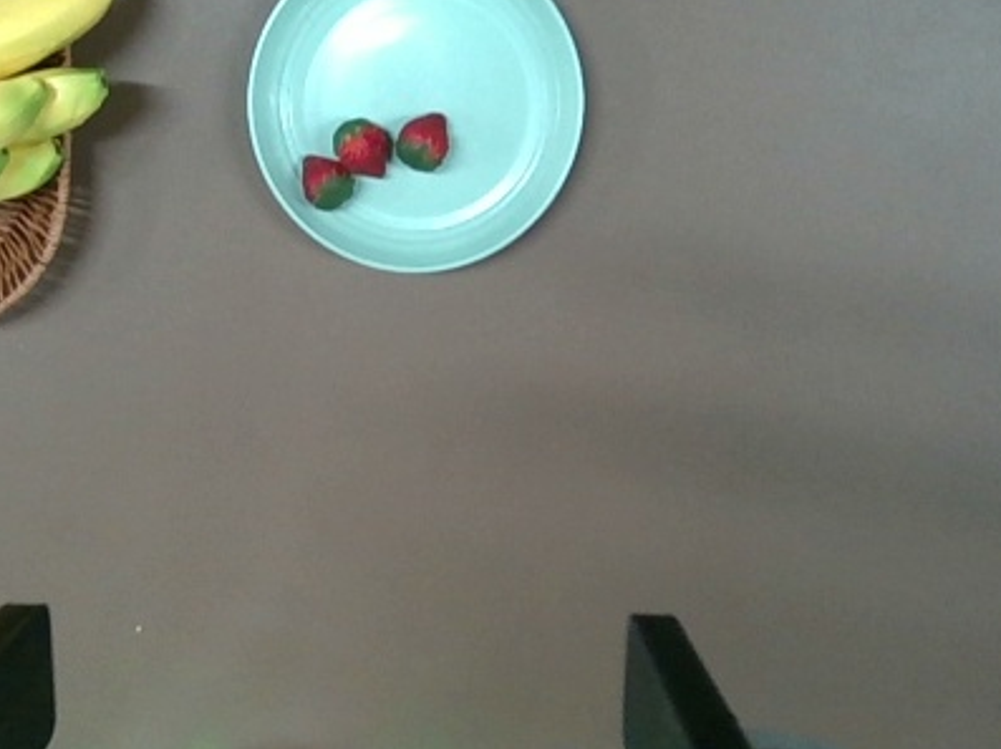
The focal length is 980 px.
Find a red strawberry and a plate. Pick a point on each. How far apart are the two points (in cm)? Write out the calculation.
Red strawberry: at (361, 145), depth ≈ 57.8 cm
Plate: at (407, 23), depth ≈ 58.7 cm
Gap in the image plane ≈ 7.9 cm
Depth gap = 58.7 - 57.8 = 0.9 cm
Total distance = sqrt(gap in the image plane^2 + depth gap^2) = sqrt(7.9^2 + 0.9^2) = 8.0 cm
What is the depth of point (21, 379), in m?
0.659
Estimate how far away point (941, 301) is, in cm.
60.9
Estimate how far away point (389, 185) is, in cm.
60.8
